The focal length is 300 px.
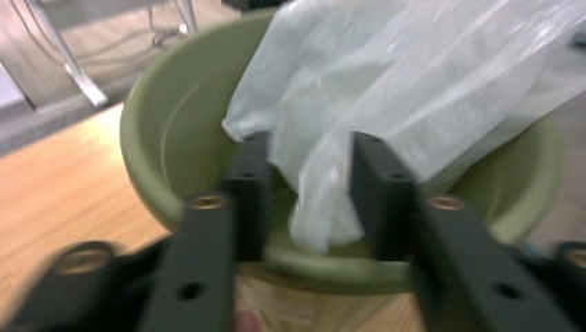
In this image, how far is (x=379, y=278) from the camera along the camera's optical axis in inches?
3.51

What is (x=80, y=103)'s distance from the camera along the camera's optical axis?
4.951 feet

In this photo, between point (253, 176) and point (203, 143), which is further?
point (203, 143)

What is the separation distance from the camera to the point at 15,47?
186.3cm

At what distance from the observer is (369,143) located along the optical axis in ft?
0.324

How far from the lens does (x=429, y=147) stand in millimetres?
141

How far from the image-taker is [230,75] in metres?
0.229

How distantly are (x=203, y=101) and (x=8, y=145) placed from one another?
1606 millimetres

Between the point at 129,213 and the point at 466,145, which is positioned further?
the point at 129,213

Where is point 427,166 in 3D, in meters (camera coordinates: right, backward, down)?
(0.063, -0.140, 0.000)

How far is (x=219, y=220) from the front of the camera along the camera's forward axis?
0.227 feet

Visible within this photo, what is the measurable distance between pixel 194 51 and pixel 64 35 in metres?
2.481

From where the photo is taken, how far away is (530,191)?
4.62 inches

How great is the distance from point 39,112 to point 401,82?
1833mm

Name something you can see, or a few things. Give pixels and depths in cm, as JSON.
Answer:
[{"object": "bucket", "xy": [172, 118], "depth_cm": 18.4}]

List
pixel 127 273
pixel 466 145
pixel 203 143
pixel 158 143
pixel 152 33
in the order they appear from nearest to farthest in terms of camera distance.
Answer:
pixel 127 273 < pixel 466 145 < pixel 158 143 < pixel 203 143 < pixel 152 33

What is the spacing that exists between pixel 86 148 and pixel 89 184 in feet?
0.234

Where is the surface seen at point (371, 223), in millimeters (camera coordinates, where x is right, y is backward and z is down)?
(22, -85, 16)
